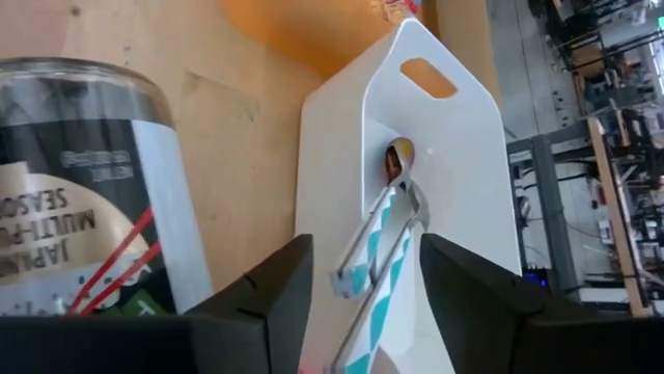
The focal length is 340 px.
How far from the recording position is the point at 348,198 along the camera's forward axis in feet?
0.535

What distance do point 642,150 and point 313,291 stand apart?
9.323ft

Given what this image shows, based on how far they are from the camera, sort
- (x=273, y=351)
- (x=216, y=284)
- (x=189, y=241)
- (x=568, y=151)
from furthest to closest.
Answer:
1. (x=568, y=151)
2. (x=216, y=284)
3. (x=189, y=241)
4. (x=273, y=351)

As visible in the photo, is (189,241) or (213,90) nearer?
(189,241)

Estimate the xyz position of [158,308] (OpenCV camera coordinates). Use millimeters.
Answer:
(-46, 31, 87)

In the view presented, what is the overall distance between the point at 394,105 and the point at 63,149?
0.210 metres

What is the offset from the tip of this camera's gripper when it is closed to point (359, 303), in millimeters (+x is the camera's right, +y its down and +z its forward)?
(-1, 27, 24)

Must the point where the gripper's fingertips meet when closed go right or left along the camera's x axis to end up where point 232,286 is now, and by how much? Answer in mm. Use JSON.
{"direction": "left", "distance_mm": 32}

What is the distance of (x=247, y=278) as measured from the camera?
0.073m

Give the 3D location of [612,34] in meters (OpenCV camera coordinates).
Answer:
(3.601, -1.985, 4.296)

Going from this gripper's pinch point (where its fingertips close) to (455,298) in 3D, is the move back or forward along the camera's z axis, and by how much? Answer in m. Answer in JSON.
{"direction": "back", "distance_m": 0.028}

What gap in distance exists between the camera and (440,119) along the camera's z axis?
0.263 m

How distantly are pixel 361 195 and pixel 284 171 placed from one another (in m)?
0.063

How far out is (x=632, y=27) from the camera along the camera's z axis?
13.698 ft

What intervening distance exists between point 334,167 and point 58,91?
118mm

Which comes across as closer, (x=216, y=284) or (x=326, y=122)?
(x=216, y=284)

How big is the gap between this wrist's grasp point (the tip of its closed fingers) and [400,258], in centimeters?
6.9

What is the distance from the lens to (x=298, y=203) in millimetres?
198

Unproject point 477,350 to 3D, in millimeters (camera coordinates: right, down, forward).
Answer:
(31, 35, 72)

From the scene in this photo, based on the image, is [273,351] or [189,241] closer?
[273,351]

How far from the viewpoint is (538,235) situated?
7.841ft

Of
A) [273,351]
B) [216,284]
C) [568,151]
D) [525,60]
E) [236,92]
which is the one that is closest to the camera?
[273,351]

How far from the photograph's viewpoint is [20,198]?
0.075 m

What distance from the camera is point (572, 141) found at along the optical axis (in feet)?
7.420

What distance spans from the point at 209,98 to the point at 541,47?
573.8 centimetres

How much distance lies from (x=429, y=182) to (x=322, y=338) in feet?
0.545

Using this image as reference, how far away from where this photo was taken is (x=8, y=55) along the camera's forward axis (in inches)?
4.71
